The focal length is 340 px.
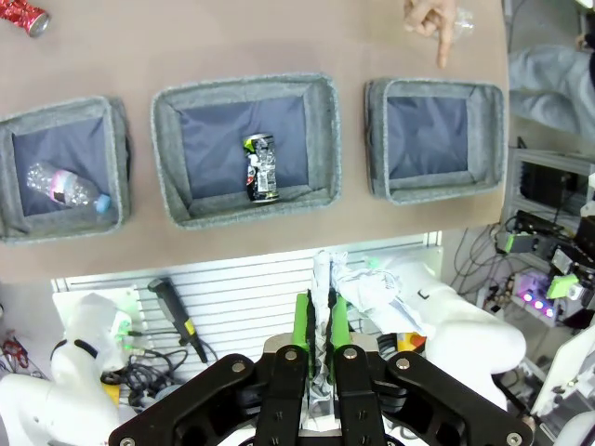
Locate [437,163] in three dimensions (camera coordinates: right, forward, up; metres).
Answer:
(0.286, 0.657, 0.138)

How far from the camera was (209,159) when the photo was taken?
55.8cm

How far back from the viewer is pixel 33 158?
47.6cm

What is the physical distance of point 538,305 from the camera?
6.178 ft

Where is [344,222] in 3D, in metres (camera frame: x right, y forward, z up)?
(0.086, 0.659, 0.013)

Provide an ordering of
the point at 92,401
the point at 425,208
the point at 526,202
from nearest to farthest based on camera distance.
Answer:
the point at 92,401, the point at 425,208, the point at 526,202

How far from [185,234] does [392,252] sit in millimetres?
535

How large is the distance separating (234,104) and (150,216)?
9.82 inches

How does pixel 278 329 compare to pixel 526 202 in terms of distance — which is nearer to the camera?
pixel 278 329

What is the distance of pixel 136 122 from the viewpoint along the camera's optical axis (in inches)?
20.28

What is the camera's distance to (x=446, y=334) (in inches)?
23.02

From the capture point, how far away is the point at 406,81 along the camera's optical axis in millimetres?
526

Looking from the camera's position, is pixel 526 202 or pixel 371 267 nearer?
pixel 371 267

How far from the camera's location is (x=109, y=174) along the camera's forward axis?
1.714ft

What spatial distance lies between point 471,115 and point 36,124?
2.856ft

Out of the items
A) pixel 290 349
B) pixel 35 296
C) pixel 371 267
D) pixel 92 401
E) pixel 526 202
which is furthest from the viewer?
pixel 526 202

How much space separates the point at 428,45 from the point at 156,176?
583mm

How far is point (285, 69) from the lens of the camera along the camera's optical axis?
545 millimetres

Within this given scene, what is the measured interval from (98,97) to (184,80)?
15.3cm

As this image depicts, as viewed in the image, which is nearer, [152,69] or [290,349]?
[290,349]

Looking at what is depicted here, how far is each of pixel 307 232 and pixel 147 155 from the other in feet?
1.080

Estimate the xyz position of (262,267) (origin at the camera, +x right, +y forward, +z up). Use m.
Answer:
(-0.091, 0.805, -0.092)

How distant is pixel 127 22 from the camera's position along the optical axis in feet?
1.485
